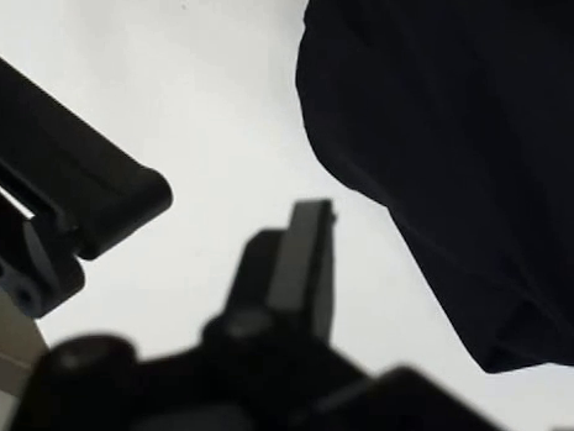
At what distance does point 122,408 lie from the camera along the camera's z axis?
4.08 inches

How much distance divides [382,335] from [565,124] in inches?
12.47

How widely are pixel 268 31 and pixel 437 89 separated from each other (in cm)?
20.3

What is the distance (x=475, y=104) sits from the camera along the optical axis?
447 millimetres

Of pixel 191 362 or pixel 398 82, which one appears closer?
pixel 191 362

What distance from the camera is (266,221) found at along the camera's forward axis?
717 mm

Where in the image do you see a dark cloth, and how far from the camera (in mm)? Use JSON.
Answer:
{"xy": [506, 116], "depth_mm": 443}

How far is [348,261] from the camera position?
26.93 inches

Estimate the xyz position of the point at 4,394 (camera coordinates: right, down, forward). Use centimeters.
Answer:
(-84.1, 53.3, 294.5)

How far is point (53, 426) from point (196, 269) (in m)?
0.699

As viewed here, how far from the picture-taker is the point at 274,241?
147mm

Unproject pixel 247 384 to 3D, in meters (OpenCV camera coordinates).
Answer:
(-0.004, 0.019, 0.109)

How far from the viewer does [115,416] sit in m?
0.102

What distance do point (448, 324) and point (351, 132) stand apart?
0.687 ft

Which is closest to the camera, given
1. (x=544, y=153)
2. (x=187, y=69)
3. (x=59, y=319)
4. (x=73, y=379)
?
(x=73, y=379)

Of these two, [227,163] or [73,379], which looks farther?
[227,163]

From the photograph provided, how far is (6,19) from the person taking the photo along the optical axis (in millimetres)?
784

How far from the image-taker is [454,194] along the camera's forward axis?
0.472 metres
